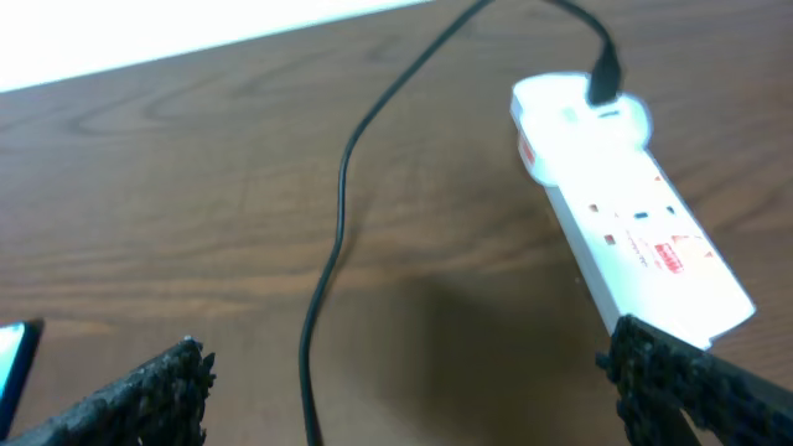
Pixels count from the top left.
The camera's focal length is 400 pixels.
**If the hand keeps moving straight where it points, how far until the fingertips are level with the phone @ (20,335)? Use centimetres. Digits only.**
14.0

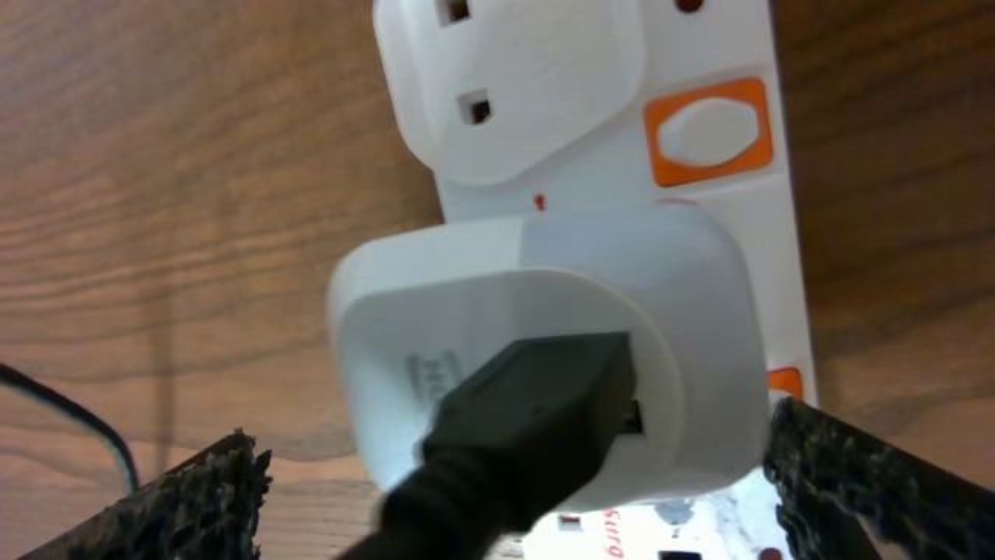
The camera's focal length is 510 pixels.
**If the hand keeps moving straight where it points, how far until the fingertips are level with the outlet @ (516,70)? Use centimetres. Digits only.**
2.5

